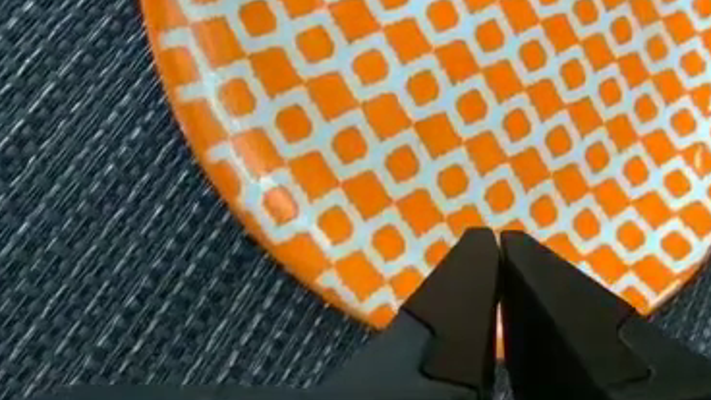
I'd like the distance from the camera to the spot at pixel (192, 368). The depth is 16.7 cm.
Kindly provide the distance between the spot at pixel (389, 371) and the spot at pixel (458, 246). Looks like 3.9 cm.
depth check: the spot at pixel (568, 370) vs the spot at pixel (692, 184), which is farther The spot at pixel (692, 184) is more distant.
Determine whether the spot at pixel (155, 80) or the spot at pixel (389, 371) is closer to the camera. The spot at pixel (389, 371) is nearer the lens.
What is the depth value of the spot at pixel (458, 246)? Somewhere near 9.7 cm.
